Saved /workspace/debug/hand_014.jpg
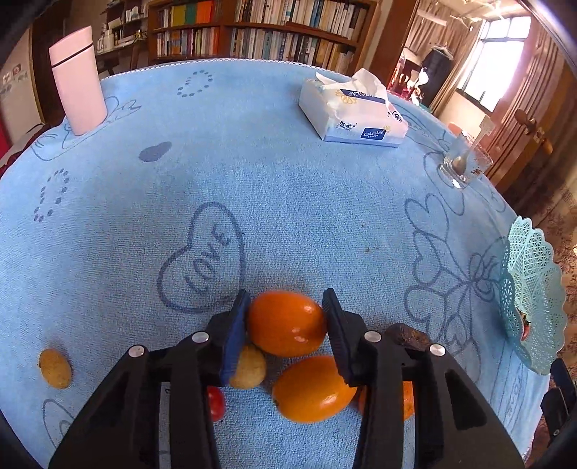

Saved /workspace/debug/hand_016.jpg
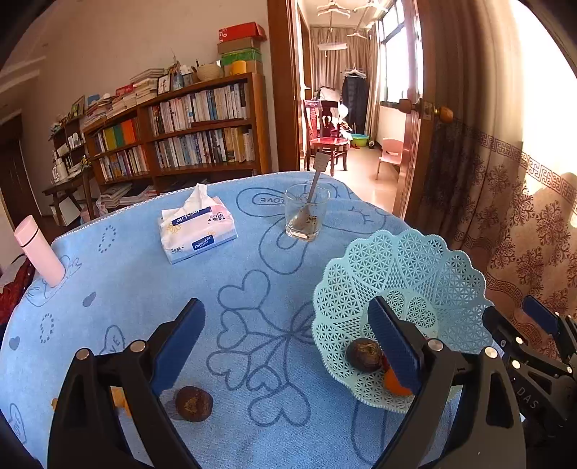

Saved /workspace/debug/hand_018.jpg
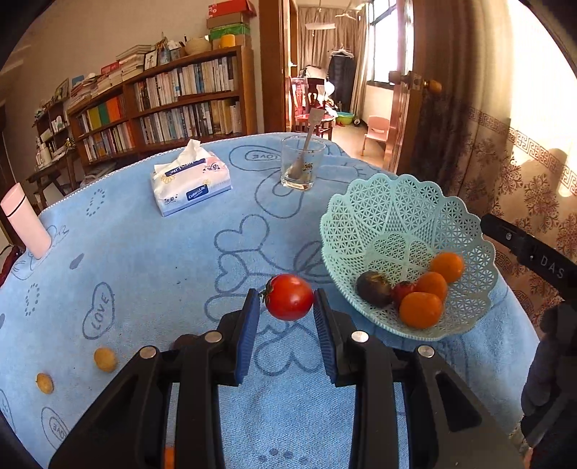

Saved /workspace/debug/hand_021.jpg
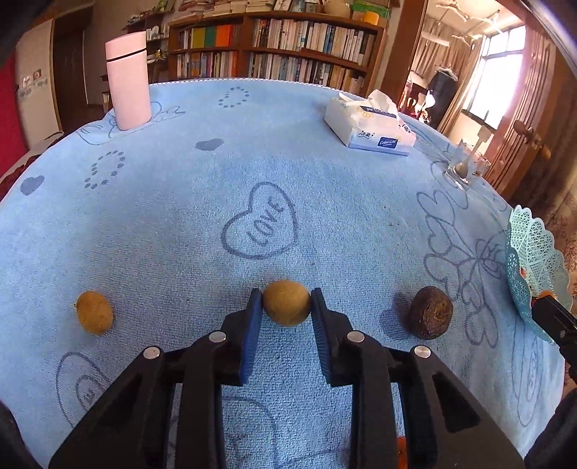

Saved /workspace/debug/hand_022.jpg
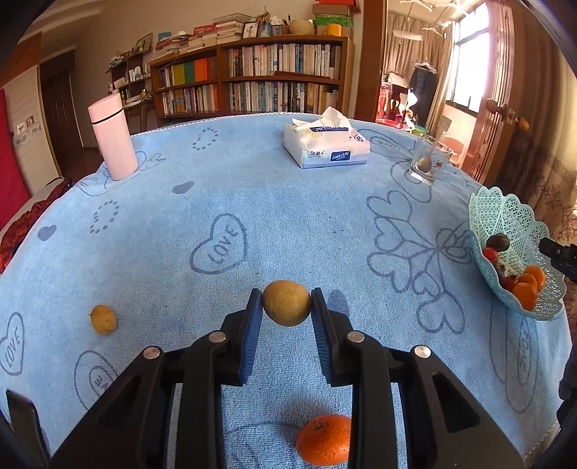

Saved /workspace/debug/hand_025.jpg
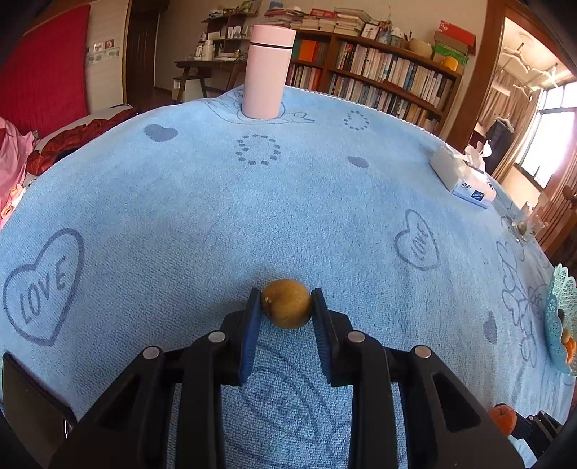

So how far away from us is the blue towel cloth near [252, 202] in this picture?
Roughly 6.7 in from the viewpoint.
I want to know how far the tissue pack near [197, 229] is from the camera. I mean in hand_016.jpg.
Depth: 13.1 in.
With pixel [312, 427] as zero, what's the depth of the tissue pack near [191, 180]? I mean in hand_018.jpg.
I'd say 7.2 in.
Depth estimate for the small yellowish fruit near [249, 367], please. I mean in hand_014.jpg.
I'd say 3.8 in.
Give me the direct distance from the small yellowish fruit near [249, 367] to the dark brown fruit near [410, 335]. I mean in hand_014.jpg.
They're about 3.8 in apart.
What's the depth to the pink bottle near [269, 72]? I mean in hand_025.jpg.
That's 10.1 in.
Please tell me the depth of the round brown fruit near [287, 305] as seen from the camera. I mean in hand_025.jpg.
Approximately 4.2 in.
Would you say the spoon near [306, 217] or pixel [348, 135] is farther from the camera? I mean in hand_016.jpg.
Pixel [348, 135] is farther.
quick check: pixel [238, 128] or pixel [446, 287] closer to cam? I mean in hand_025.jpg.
Pixel [446, 287] is nearer.
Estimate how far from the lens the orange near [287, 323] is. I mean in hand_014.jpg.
It's about 3.8 in away.
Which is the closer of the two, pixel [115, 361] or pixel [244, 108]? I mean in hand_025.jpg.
Closer: pixel [115, 361]
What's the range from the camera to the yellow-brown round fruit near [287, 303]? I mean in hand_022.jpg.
I'd say 4.3 in.
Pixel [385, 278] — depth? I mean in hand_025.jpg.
Maybe 6.0 in.
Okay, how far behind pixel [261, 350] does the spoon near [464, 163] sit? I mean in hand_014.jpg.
I'd say 5.1 in.
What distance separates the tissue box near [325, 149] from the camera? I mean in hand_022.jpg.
About 12.2 in.
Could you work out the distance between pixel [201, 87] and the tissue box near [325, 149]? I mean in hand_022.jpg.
I'd say 61.9 in.
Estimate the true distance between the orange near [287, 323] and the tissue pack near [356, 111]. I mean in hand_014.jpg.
My estimate is 8.7 in.
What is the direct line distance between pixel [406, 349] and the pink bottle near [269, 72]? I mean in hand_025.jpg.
approx 14.1 in
